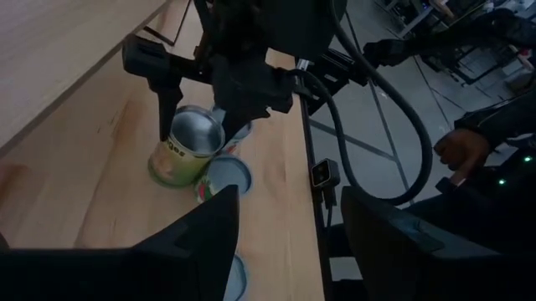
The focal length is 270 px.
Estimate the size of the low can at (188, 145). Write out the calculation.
Real size ≈ 11.5 cm
Edge pixels: (166, 185), (209, 111)
Size in pixels = √((209 − 166)² + (185 − 111)²) = 86 px
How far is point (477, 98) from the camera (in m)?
4.081
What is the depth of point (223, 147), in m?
0.343
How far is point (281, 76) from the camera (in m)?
0.253
